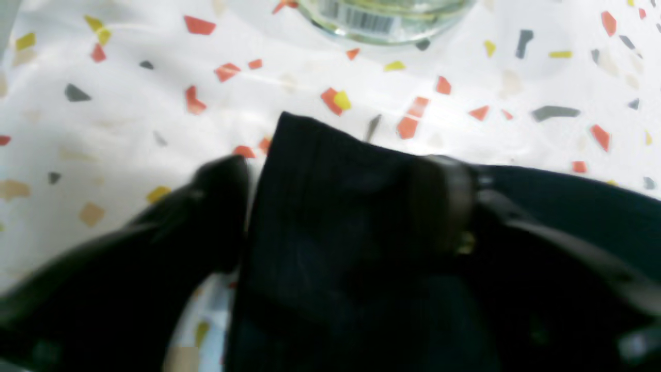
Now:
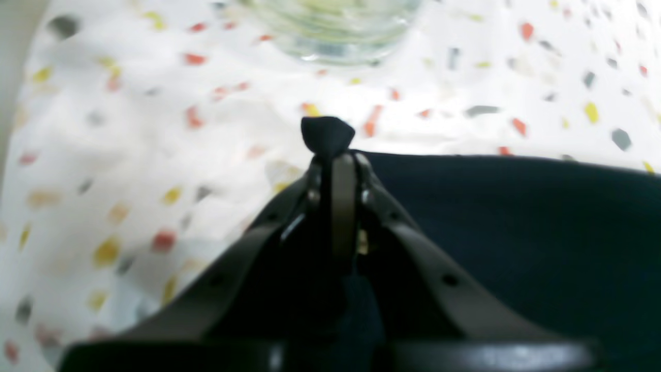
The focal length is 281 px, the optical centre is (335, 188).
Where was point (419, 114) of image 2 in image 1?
[474, 113]
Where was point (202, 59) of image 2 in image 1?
[211, 27]
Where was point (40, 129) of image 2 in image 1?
[11, 101]
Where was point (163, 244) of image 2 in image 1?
moved
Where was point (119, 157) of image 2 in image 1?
[99, 142]
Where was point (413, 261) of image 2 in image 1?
on the gripper
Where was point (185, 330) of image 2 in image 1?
on the gripper
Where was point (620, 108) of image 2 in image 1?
out of view
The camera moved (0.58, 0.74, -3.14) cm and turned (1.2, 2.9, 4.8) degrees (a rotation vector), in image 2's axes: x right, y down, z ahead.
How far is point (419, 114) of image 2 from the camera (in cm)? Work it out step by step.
Match in image 1: (474, 113)
Lens distortion: small
With the camera's turn undone = (474, 113) rotated by (-1.2, -2.9, -4.8) degrees = (450, 110)
Shift in x = 450 - 419 = 31 px
Pixels from centre = 450 - 335 = 115 px
Depth = (focal length × move right - pixels from centre × move ahead) / shift = (281 × 0.58 - 115 × (-3.14)) / 31 = (162.98 - (-361.1)) / 31 = 524.08 / 31 = 16.9 cm
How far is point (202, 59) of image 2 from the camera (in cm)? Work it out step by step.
Match in image 1: (211, 27)
Lens distortion: small
With the camera's turn undone = (211, 27) rotated by (-1.2, -2.9, -4.8) degrees = (182, 42)
Shift in x = 182 - 202 = -20 px
Pixels from centre = 182 - 335 = -153 px
Depth = (focal length × move right - pixels from centre × move ahead) / shift = (281 × 0.58 - (-153) × (-3.14)) / (-20) = (162.98 - 480.42) / (-20) = -317.44 / (-20) = 15.9 cm
